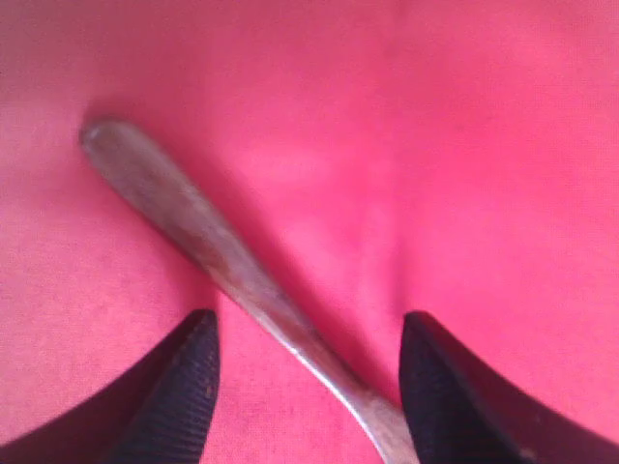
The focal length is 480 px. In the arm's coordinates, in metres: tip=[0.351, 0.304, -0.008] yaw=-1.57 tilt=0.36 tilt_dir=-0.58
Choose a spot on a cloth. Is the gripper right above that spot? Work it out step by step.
Cloth: pixel (407, 155)
Spot straight below the gripper: (307, 337)
Error right in the picture ≈ 0.028 m
Error up in the picture ≈ 0.050 m
Picture right, in the arm's axes = (cos(yaw), sin(yaw)) = (cos(-1.57), sin(-1.57)) = (0.001, -1.000)
Picture up, in the arm's axes = (-sin(yaw), cos(yaw)) = (1.000, 0.001)
Move = error right * picture right + error up * picture up = 0.028 * (0.001, -1.000) + 0.050 * (1.000, 0.001) = (0.050, -0.028) m
New position = tip + move = (0.351, 0.304) + (0.050, -0.028) = (0.401, 0.276) m
Length of the move = sqrt(0.050^2 + (-0.028)^2) = 0.057 m
Lined up (within 0.02 m)? 0.057 >= 0.02, so no
